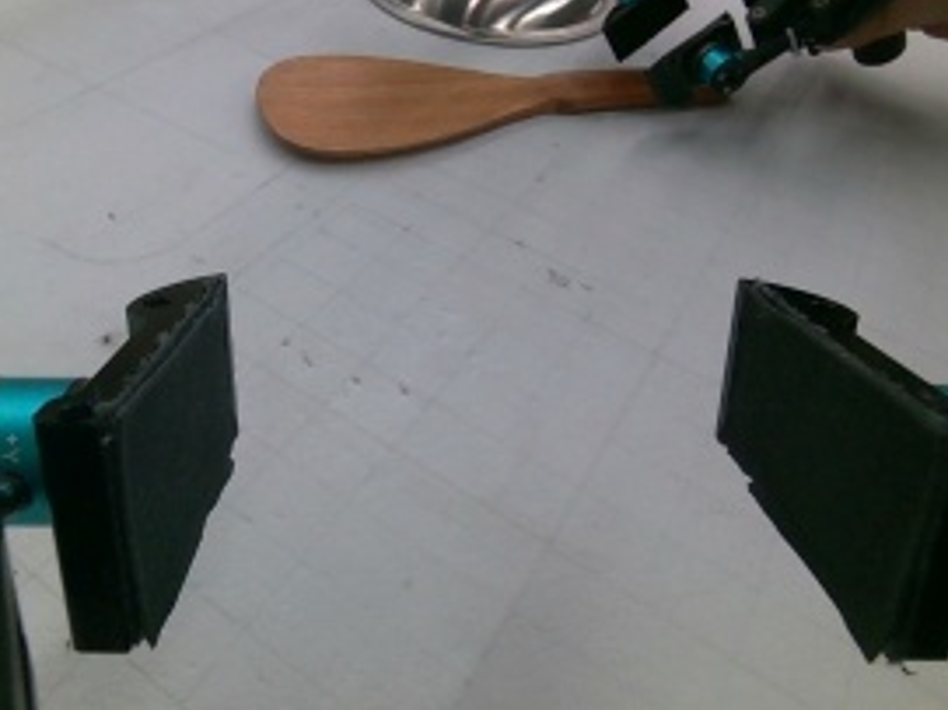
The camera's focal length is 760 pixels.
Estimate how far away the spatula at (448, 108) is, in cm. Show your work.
Actual span ≈ 15.8 cm
Opposite edges: (257, 108), (613, 108)
Span in the image = 613 - 257 = 356 px
Distance = focal length · actual span / span in the image = 760 · 15.8 / 356 = 33.7 cm
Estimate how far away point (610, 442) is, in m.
0.215
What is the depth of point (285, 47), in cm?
36.3
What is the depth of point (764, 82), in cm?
38.4
